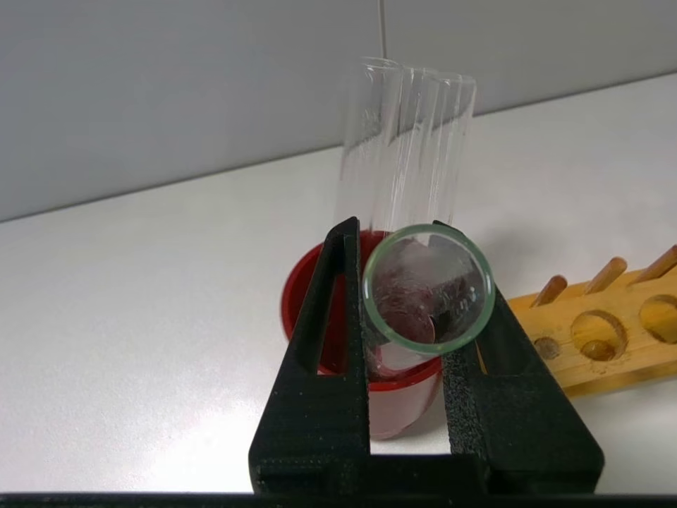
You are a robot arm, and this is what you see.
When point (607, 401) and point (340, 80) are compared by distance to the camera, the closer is point (607, 401).
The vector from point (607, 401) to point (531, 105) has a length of 227 mm.
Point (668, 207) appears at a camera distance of 301 mm.
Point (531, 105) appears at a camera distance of 356 mm.
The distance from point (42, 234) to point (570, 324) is 385 mm.
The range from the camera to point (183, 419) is 289 mm.
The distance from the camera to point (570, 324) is 191 mm.
